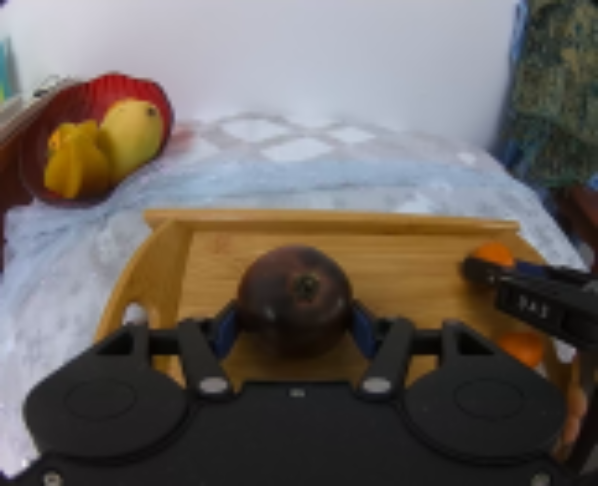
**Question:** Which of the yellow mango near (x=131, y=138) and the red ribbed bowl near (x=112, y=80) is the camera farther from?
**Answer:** the red ribbed bowl

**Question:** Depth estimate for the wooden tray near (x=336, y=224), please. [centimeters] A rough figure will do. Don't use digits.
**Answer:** twenty-three centimetres

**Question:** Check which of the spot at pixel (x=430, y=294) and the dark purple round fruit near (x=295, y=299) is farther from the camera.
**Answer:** the spot at pixel (x=430, y=294)

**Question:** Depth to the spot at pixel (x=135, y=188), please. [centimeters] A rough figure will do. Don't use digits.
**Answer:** twenty-four centimetres

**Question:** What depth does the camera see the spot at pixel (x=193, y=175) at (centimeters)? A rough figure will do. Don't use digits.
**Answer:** twenty-six centimetres

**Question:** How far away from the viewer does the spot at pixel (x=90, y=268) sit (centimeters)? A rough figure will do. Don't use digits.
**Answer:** nineteen centimetres

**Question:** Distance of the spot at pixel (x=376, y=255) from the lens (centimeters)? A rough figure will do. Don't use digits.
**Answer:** twenty-two centimetres

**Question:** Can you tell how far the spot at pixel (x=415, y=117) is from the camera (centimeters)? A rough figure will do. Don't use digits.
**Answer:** fifty-two centimetres

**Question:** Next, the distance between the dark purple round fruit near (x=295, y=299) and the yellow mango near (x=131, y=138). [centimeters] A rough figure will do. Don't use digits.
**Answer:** twenty-four centimetres

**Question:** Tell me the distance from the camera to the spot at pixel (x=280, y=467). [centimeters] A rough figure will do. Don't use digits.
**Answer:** four centimetres

